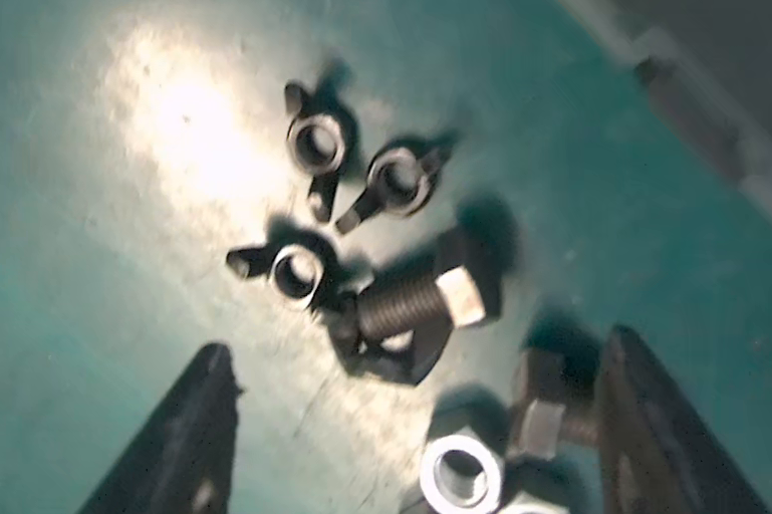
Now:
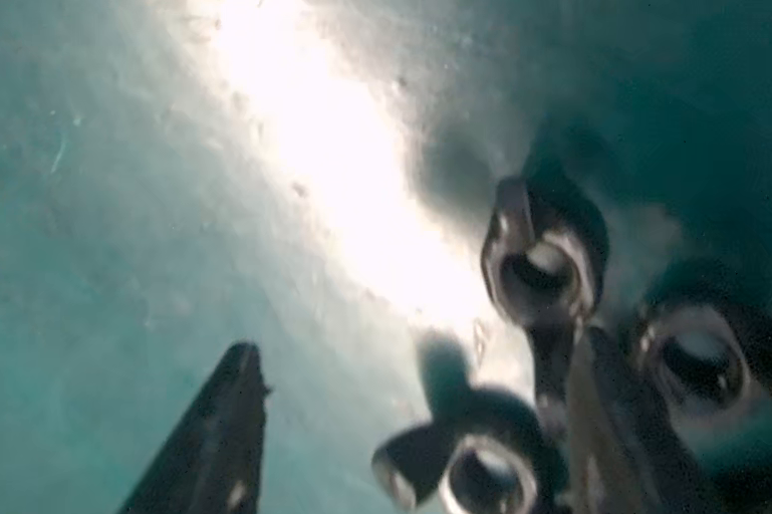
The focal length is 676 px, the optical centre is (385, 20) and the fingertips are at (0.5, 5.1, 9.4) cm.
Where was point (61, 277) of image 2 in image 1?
[29, 200]
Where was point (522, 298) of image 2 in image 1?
[307, 159]
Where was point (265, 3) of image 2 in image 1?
[163, 10]
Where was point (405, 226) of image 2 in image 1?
[246, 132]
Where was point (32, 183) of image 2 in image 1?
[11, 139]
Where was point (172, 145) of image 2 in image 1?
[104, 102]
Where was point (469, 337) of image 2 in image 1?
[286, 195]
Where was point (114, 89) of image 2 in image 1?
[68, 70]
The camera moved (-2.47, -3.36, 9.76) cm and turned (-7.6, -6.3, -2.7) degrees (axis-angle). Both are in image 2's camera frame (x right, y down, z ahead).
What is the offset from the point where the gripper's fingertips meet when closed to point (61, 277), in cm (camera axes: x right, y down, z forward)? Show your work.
In image 1: (29, 200)
Lens distortion: small
With the camera's turn undone = (29, 200) rotated by (7.6, 6.3, 2.7) degrees = (121, 86)
Disparity in y = 86 - 277 = -191 px
Pixels from centre = 86 - 20 = 66 px
Depth = (focal length * move down - pixels from centre * move ahead) / disparity = (676 * (-3.36) - 66 * 9.76) / (-191) = (-2271.36 - 644.16) / (-191) = -2915.52 / (-191) = 15.3 cm
Right of the camera ~ -7.3 cm
Down from the camera ~ 5.4 cm
From the fingertips = (right, down, depth) - fingertips = (-7.3, 5.4, 15.3) - (0.5, 5.1, 9.4) = (-7.8, 0.3, 5.9) cm
Between the fingers? no
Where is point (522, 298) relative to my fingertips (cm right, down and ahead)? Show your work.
In image 1: (307, 159)
Lens distortion: small
With the camera's turn undone = (307, 159) rotated by (7.6, 6.3, 2.7) degrees = (378, 65)
Disparity in y = 65 - 298 = -233 px
Pixels from centre = 65 - 20 = 45 px
Depth = (focal length * move down - pixels from centre * move ahead) / disparity = (676 * (-3.36) - 45 * 9.76) / (-233) = (-2271.36 - 439.2) / (-233) = -2710.56 / (-233) = 11.6 cm
Right of the camera ~ 2.4 cm
Down from the camera ~ 4.5 cm
From the fingertips = (right, down, depth) - fingertips = (2.4, 4.5, 11.6) - (0.5, 5.1, 9.4) = (1.9, -0.6, 2.2) cm
Between the fingers? no
